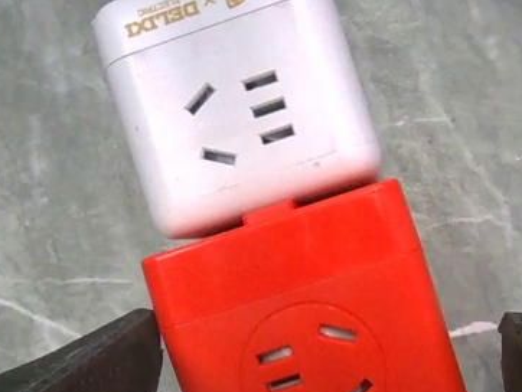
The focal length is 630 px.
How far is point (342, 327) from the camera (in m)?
0.132
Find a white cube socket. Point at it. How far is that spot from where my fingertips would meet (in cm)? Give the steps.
Where the fingertips would meet: at (327, 328), depth ≈ 14.9 cm
White cube socket: at (224, 49), depth ≈ 14.1 cm
Ahead = object depth − fingertip depth = 14.1 − 14.9 = -0.8 cm
Right of the fingertips ≈ -2.3 cm
Down from the fingertips ≈ -6.4 cm
Straight-line distance = √(ahead² + right² + down²) = √((-0.8)² + (-2.3)² + (-6.4)²) = 6.8 cm
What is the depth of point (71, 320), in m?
0.202
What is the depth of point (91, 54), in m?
0.209
